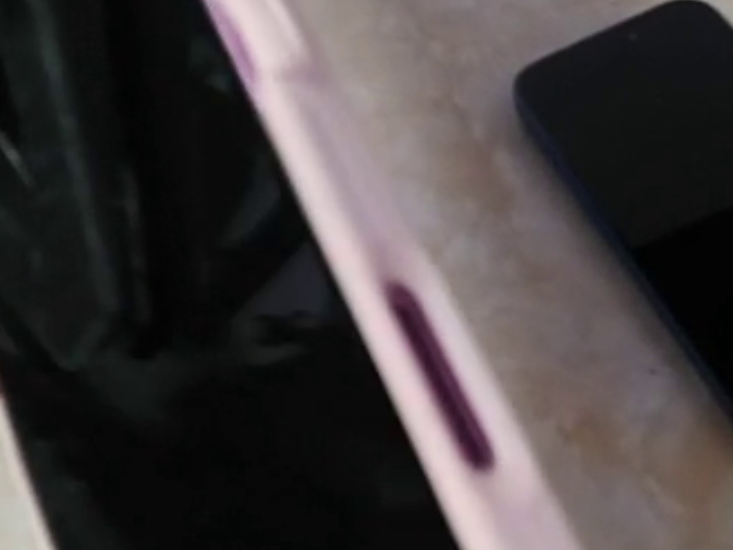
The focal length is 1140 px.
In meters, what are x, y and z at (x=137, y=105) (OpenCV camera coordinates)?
(-0.025, -0.019, 0.123)

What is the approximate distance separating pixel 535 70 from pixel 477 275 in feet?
0.234

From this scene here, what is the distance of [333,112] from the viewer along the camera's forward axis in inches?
4.30

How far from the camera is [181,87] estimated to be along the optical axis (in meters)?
0.121

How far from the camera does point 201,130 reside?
0.120 meters

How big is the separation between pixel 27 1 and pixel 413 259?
5.2cm

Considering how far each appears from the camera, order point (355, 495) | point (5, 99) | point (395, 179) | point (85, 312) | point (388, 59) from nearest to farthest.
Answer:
point (355, 495) → point (85, 312) → point (5, 99) → point (395, 179) → point (388, 59)

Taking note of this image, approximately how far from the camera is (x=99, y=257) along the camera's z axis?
12.1cm

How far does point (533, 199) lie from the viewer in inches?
12.88

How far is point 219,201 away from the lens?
11.7cm

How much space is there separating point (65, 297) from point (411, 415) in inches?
1.93

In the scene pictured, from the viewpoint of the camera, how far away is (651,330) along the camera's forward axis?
0.964 feet

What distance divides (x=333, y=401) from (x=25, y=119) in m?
0.050

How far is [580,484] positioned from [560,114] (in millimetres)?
114

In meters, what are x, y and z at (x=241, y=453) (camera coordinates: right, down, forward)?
(-0.013, 0.018, 0.115)

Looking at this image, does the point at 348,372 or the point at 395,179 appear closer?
the point at 348,372

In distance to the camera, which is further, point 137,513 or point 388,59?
point 388,59

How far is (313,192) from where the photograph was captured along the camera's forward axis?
0.103 metres

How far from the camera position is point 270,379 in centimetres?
11.2

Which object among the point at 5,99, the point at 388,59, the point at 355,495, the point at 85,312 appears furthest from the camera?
the point at 388,59

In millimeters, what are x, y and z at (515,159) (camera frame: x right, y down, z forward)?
(45, -35, 337)

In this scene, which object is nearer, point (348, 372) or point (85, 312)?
point (348, 372)
